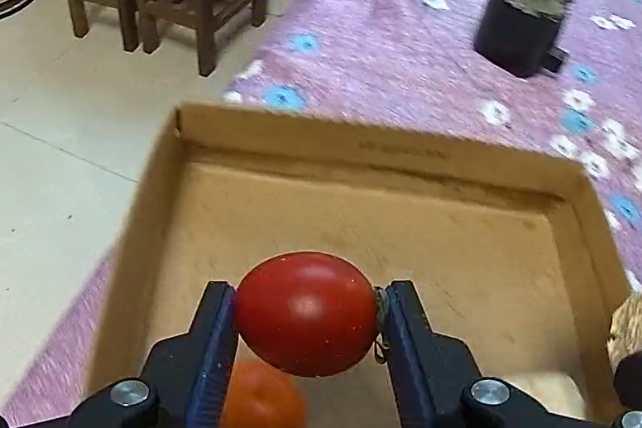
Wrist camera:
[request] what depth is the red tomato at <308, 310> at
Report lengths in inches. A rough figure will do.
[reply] around 4 in
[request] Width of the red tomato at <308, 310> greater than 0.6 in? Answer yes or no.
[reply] yes
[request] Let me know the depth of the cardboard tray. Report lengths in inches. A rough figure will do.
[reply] around 9 in
